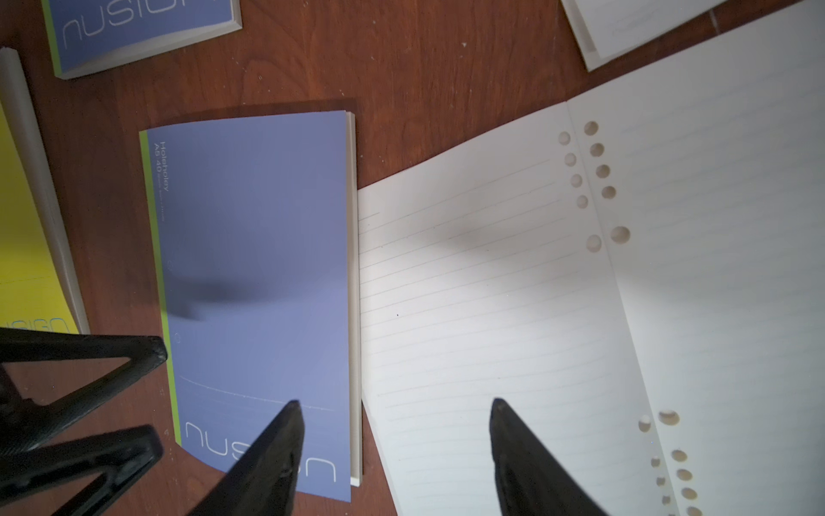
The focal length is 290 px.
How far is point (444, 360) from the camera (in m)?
0.164
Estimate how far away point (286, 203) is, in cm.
17.2
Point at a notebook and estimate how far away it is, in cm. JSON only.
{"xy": [250, 183], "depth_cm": 17.5}
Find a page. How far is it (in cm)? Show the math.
Pixel: (491, 305)
Edges: (363, 376), (620, 305)
Size in the image = sqrt((620 - 363)**2 + (376 - 305)**2) = 267 px
Real size ~ 14.3 cm
Distance from the camera = focal length * real size / size in the image = 290 * 14.3 / 267 = 15.5 cm
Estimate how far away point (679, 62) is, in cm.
12.5
